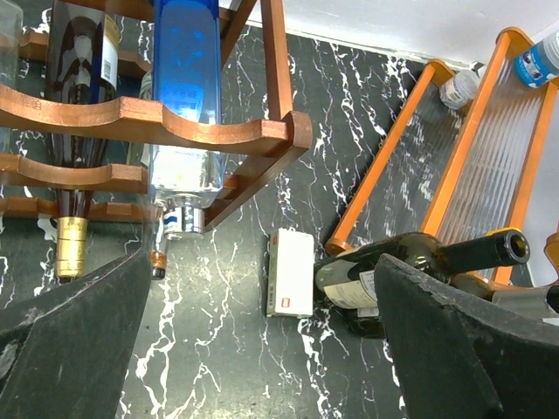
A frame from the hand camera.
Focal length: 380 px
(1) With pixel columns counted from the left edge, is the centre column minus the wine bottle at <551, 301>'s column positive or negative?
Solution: Negative.
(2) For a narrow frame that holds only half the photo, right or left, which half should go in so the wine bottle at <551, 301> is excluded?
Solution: Left.
